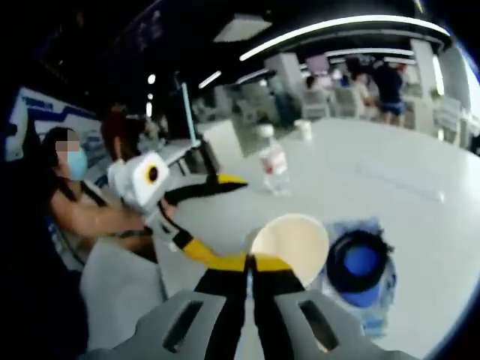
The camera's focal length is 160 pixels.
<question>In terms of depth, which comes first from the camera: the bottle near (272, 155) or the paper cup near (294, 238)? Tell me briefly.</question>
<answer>The paper cup sits closer.</answer>
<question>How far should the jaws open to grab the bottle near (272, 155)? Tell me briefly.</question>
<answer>About 5.7 cm, judging by the image.</answer>
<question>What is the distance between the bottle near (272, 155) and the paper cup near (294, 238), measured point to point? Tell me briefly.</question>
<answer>Approximately 25.6 cm.</answer>
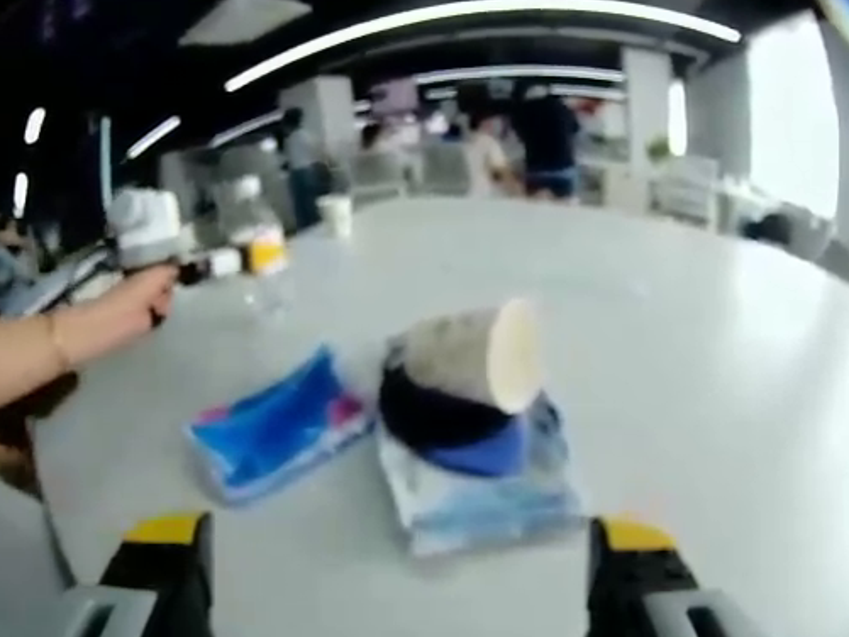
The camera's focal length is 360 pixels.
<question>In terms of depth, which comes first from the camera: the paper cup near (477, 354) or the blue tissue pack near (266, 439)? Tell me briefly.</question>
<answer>The paper cup sits closer.</answer>
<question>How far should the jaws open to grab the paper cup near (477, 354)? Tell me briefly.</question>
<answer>About 5.6 cm, judging by the image.</answer>
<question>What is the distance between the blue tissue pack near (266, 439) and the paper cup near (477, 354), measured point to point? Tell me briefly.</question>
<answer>Approximately 16.2 cm.</answer>
